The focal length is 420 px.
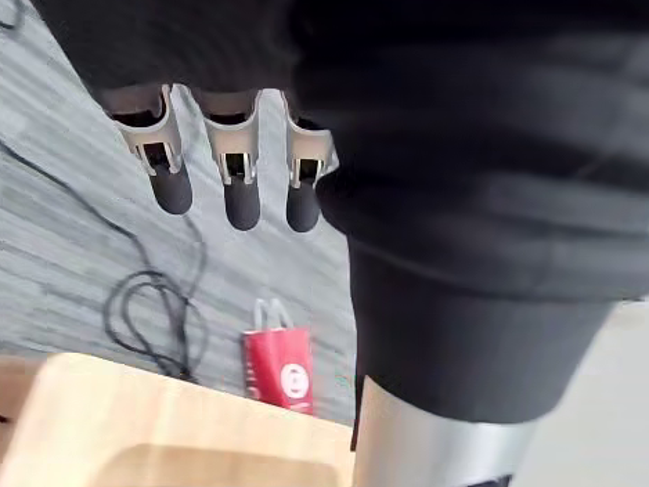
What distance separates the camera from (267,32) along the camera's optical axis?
67 mm

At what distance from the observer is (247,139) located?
148 mm

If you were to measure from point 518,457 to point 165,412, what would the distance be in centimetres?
18.5

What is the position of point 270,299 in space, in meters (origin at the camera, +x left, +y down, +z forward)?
(0.120, 0.125, 0.908)

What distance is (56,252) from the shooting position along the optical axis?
586 millimetres

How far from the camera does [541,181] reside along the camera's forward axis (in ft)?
0.172

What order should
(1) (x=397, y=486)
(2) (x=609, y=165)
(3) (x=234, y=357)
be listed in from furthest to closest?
1. (3) (x=234, y=357)
2. (1) (x=397, y=486)
3. (2) (x=609, y=165)

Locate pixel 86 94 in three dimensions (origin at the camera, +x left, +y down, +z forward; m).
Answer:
(0.361, -0.223, 0.650)

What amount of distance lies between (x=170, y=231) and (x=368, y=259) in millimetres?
735

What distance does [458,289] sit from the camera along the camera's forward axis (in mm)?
58

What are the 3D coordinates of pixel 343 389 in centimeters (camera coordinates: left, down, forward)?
(-5.1, 39.5, 109.4)

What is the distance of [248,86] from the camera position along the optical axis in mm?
85

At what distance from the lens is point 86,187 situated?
24.96 inches

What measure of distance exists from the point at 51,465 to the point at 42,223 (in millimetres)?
504

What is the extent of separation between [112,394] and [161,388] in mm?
24

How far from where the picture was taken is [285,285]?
95.3cm

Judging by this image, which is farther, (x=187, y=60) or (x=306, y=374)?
(x=306, y=374)

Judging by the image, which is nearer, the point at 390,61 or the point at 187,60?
the point at 390,61

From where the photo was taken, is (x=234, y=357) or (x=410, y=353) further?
(x=234, y=357)

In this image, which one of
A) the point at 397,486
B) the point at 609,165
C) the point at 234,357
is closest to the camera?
the point at 609,165

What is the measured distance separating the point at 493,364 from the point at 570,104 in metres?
0.037

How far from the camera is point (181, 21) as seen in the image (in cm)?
7.3
